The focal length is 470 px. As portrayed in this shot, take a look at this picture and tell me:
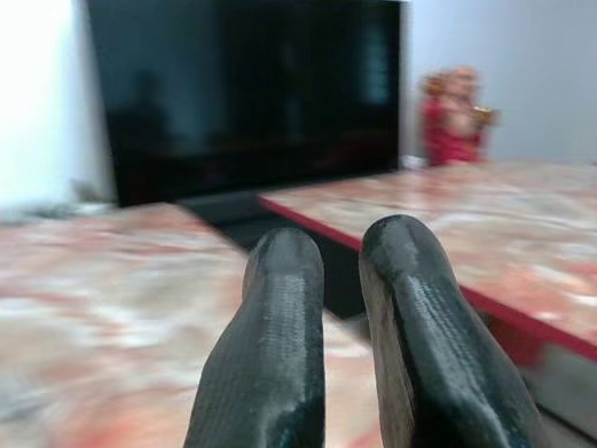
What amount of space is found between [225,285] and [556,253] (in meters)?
0.45

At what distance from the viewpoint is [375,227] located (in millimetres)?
103

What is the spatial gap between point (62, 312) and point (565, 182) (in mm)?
1023

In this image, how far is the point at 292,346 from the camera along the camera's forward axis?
0.204ft

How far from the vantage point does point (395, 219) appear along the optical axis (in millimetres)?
101

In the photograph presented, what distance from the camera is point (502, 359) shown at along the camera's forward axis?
62mm

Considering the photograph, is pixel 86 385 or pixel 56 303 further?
pixel 56 303

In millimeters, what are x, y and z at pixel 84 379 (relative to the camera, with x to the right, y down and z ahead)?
(-177, 128, 383)

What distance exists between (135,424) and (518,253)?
524 mm

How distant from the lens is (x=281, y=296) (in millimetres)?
71

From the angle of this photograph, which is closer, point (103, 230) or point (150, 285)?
point (150, 285)

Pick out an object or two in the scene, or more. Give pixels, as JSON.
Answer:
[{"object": "dark television", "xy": [242, 78]}]

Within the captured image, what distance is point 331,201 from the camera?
0.95 m

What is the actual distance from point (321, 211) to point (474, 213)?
0.918 feet

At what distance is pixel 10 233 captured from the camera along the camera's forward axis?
85.1 cm

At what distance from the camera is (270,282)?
7.6 cm

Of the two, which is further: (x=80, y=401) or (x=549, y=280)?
(x=549, y=280)

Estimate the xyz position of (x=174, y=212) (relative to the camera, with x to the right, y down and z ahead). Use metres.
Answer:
(-0.235, -0.023, 0.885)
